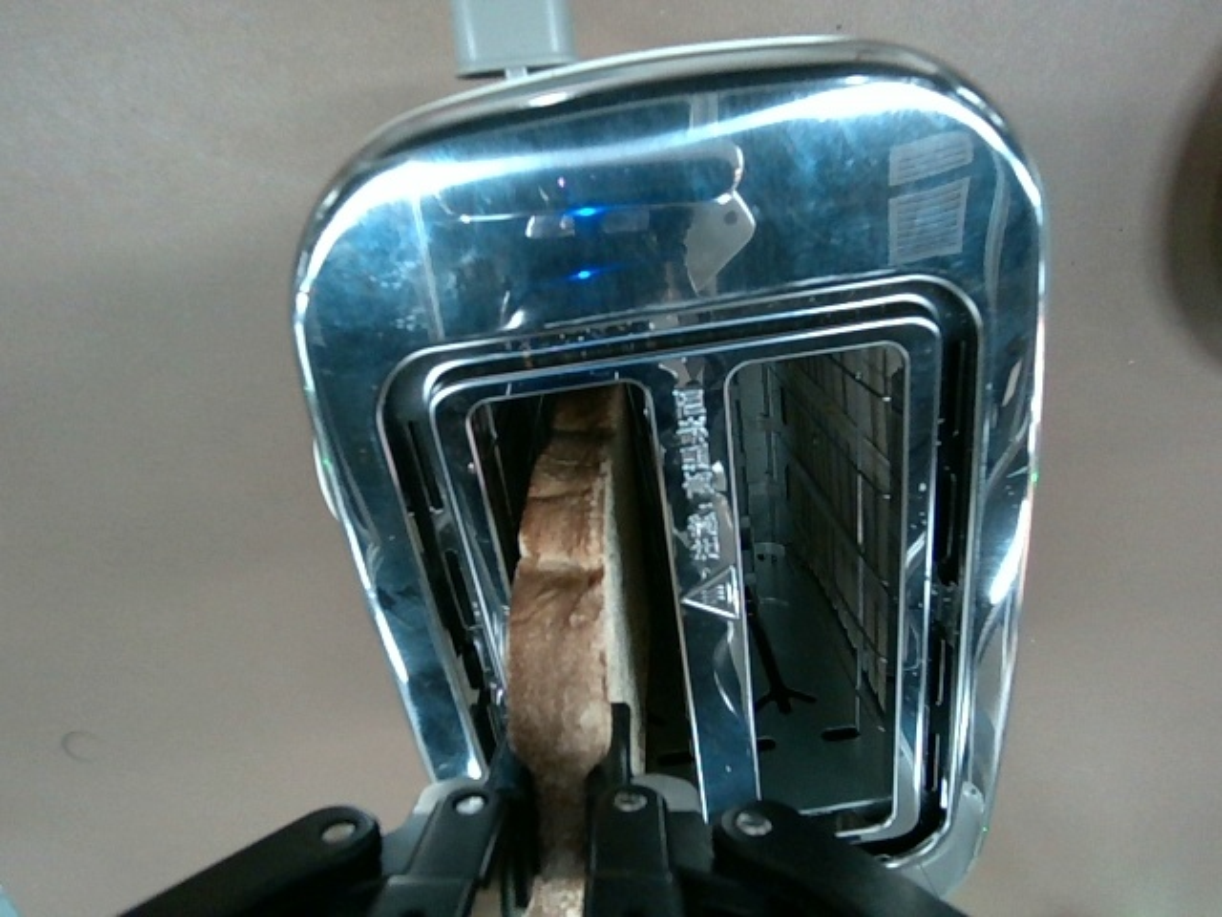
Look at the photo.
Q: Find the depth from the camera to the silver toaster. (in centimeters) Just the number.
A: 13.8
